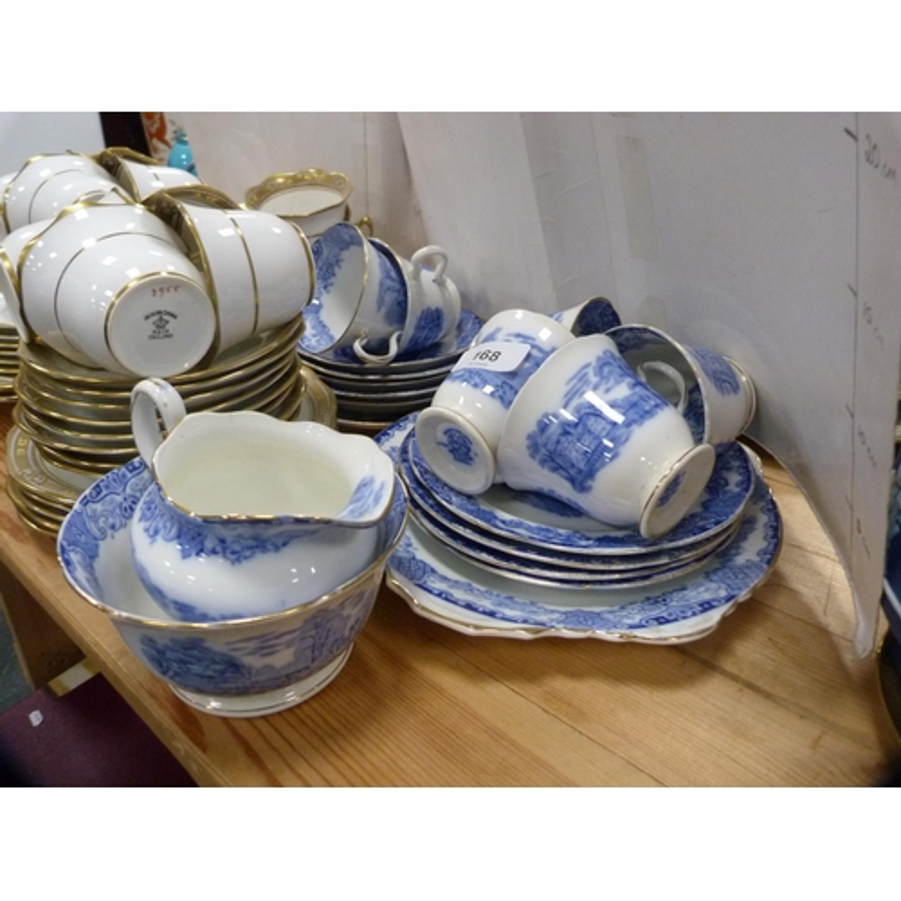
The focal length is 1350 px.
In camera coordinates, the blue and white bread plate at column 590, row 606 has a depth of 673 millimetres.
In this image, the depth of the blue and white teacup at column 602, row 442 is roughly 668 millimetres.
